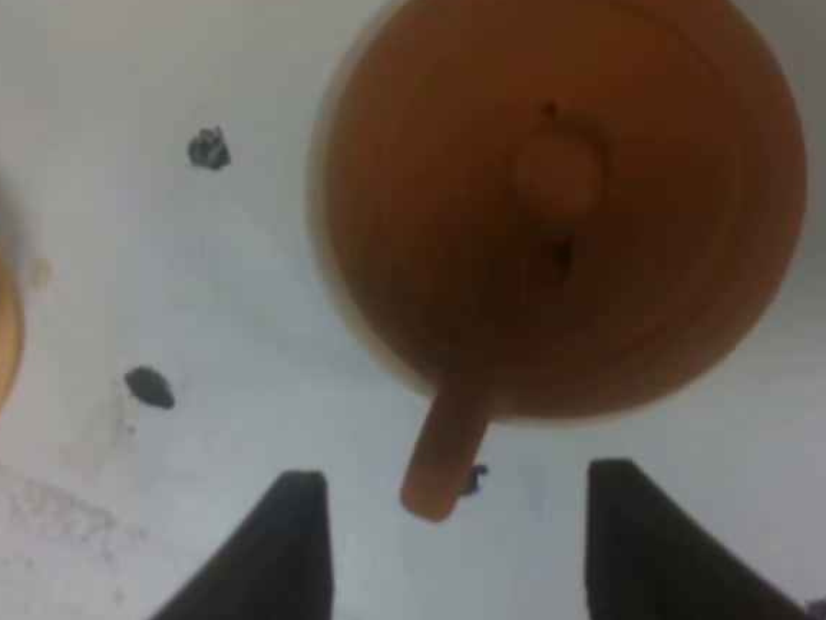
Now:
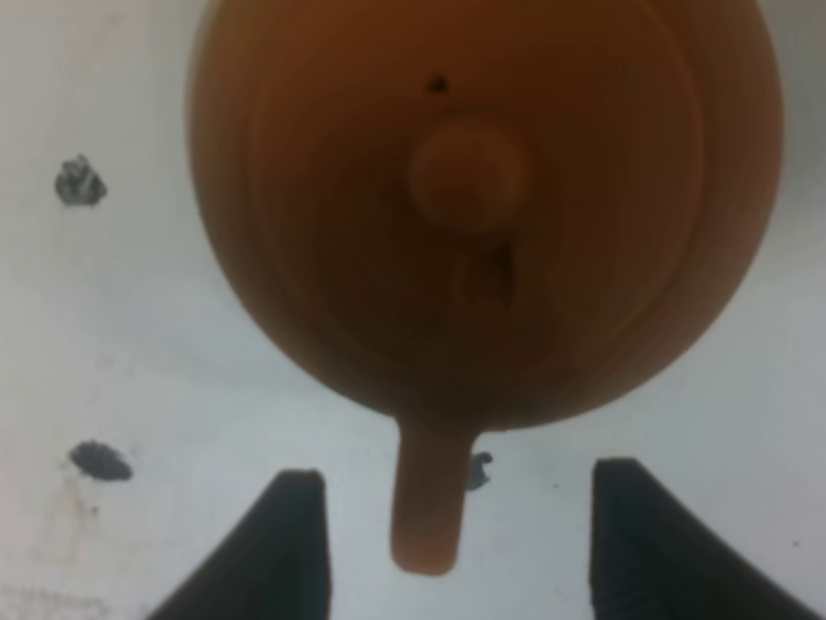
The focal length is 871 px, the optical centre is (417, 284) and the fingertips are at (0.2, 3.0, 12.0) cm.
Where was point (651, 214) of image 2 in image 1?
[687, 244]
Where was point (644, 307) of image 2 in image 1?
[665, 318]
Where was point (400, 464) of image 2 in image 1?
[430, 412]
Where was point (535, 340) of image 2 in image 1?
[571, 318]
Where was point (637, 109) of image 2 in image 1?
[694, 161]
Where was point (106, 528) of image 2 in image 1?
[136, 448]
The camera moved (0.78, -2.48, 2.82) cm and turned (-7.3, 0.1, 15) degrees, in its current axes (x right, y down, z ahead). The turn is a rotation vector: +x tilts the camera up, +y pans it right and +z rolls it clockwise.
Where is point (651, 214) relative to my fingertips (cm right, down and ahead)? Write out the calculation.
In image 1: (687, 244)
Lens distortion: small
Corrected for the turn = (687, 244) rotated by (7.3, -0.1, -15) degrees = (656, 63)
Parallax in y = 63 - 214 = -151 px
Pixels from centre = 63 - 284 = -221 px
Depth = (focal length * move down - pixels from centre * move ahead) / parallax = (871 * (-2.48) - (-221) * 2.82) / (-151) = (-2160.08 - (-623.22)) / (-151) = -1536.86 / (-151) = 10.2 cm
Right of the camera = (x - centre x) * depth / focal length = (651 - 417) * 10.2 / 871 = 2.7 cm
Down from the camera = (y - centre y) * depth / focal length = (214 - 284) * 10.2 / 871 = -0.8 cm
From the fingertips = (right, down, depth) - fingertips = (2.7, -0.8, 10.2) - (0.2, 3.0, 12.0) = (2.5, -3.8, -1.8) cm
Is that point where the fingertips would close? no
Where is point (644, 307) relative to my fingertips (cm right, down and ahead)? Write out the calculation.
In image 1: (665, 318)
Lens distortion: small
Corrected for the turn = (665, 318) rotated by (7.3, -0.1, -15) degrees = (651, 142)
Parallax in y = 142 - 307 = -165 px
Pixels from centre = 142 - 284 = -142 px
Depth = (focal length * move down - pixels from centre * move ahead) / parallax = (871 * (-2.48) - (-142) * 2.82) / (-165) = (-2160.08 - (-400.44)) / (-165) = -1759.64 / (-165) = 10.7 cm
Right of the camera = (x - centre x) * depth / focal length = (644 - 417) * 10.7 / 871 = 2.8 cm
Down from the camera = (y - centre y) * depth / focal length = (307 - 284) * 10.7 / 871 = 0.3 cm
From the fingertips = (right, down, depth) - fingertips = (2.8, 0.3, 10.7) - (0.2, 3.0, 12.0) = (2.6, -2.7, -1.3) cm
Is that point where the fingertips would close? no
